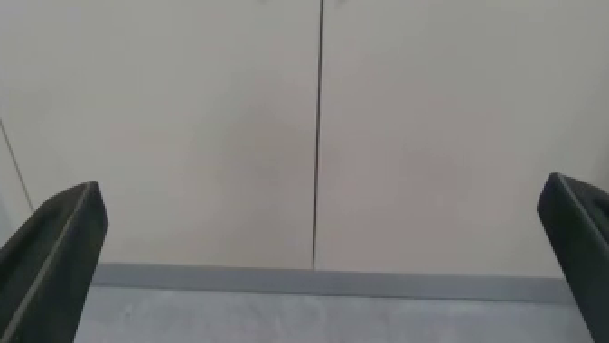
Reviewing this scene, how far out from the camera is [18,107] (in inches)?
27.39

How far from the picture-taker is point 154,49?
0.651 metres

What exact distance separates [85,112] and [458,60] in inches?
17.12

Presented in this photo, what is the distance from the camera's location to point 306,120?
0.701 m

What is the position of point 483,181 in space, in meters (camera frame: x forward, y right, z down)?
(0.748, 0.225, 0.013)

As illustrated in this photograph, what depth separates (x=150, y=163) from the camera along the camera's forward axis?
2.440ft

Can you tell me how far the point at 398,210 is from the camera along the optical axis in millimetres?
783

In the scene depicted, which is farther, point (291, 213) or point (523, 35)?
point (291, 213)

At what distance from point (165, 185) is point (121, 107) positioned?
121 millimetres

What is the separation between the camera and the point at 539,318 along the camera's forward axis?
0.925 meters

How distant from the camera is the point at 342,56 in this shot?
0.651 m

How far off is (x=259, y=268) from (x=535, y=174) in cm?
40.0

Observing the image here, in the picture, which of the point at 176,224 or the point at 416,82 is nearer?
the point at 416,82

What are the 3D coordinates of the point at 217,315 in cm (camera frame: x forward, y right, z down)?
(92.8, -14.2, 23.3)

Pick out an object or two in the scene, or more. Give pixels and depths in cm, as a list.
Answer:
- cabinet doors [320, 73]: 66.4 cm

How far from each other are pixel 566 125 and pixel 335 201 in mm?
292

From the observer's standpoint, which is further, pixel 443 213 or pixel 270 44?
pixel 443 213

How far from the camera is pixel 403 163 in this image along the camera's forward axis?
2.412 ft
